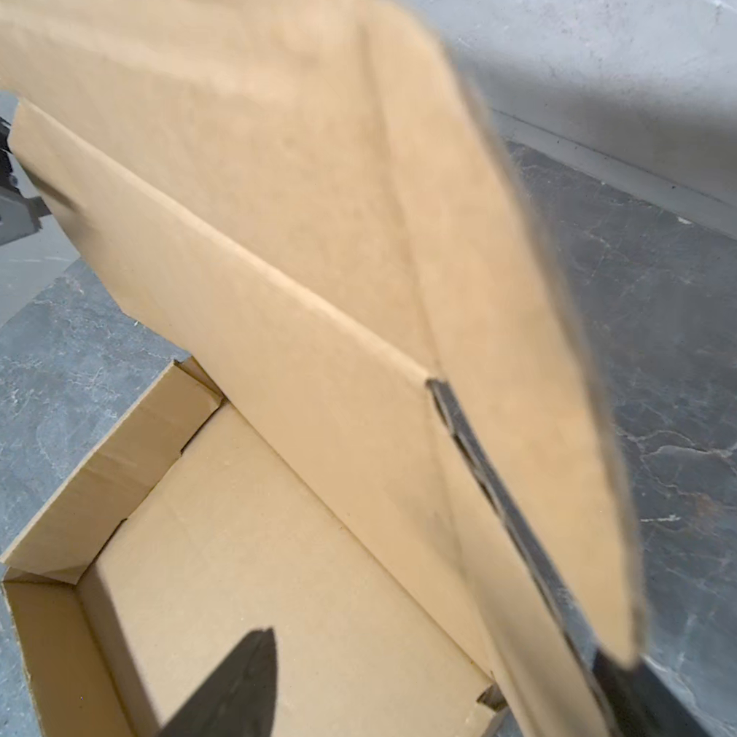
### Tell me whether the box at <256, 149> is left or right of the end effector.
Left

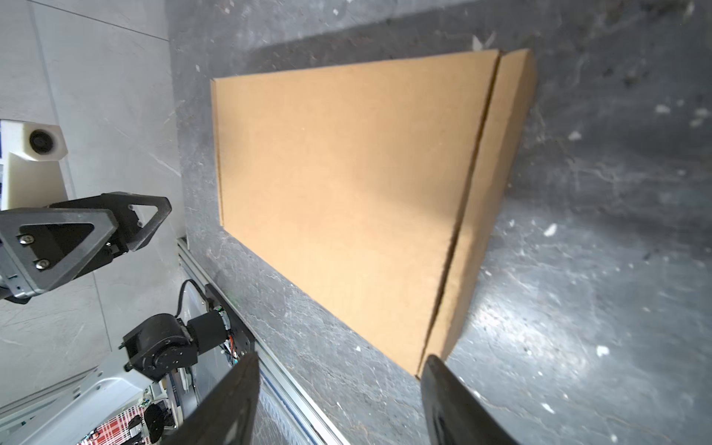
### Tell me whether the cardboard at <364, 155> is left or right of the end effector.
Right

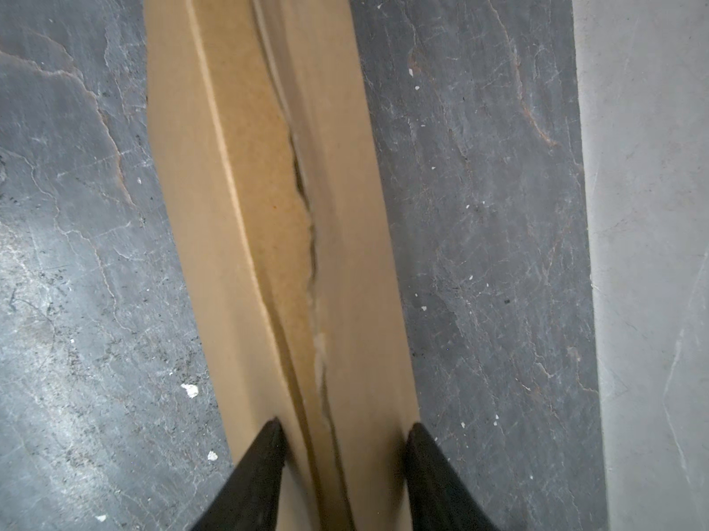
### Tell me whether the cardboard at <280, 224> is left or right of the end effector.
Left

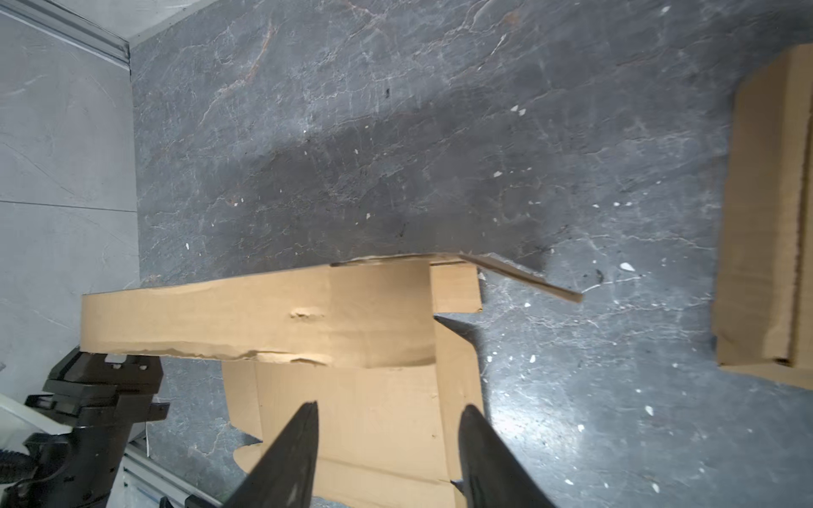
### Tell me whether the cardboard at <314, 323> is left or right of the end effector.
Left

